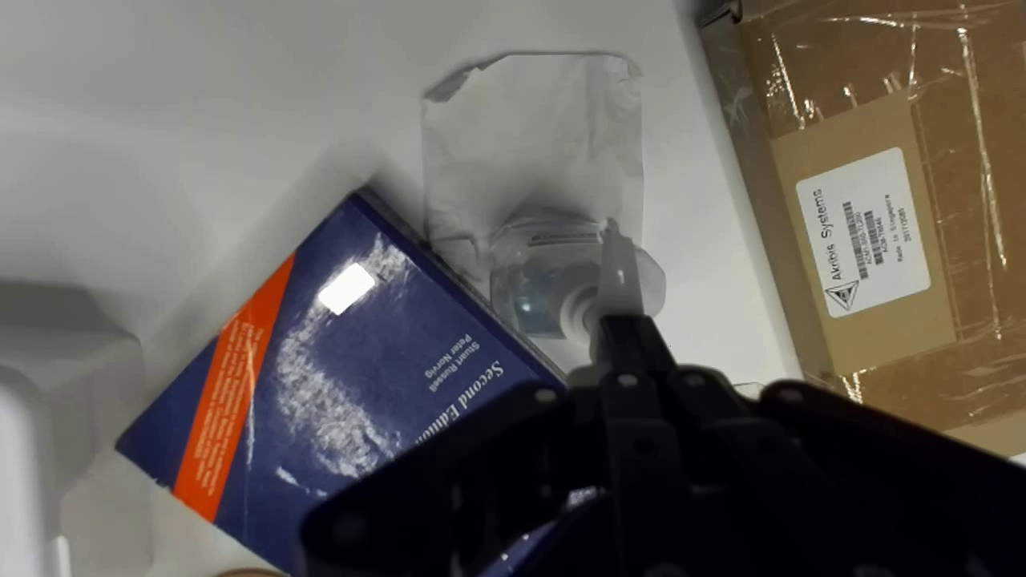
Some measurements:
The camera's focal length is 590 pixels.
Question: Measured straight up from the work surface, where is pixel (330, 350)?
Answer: 1.7 in

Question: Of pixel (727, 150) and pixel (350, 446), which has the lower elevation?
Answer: pixel (727, 150)

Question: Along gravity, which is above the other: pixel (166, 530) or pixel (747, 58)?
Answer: pixel (747, 58)

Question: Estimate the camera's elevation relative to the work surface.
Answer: 12.8 in

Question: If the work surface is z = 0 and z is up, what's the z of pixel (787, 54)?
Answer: 1.5 in

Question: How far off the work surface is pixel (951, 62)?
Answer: 1.9 in

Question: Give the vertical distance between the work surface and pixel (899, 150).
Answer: 1.8 in

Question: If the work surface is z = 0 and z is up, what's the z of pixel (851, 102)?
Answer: 1.7 in

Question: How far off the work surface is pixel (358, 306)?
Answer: 1.6 in

